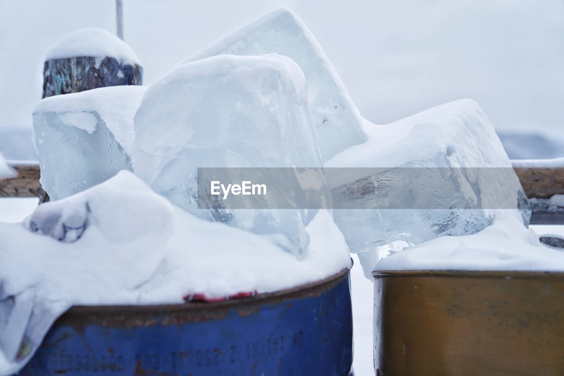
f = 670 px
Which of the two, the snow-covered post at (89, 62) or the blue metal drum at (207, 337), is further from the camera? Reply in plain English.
The snow-covered post, it's more distant.

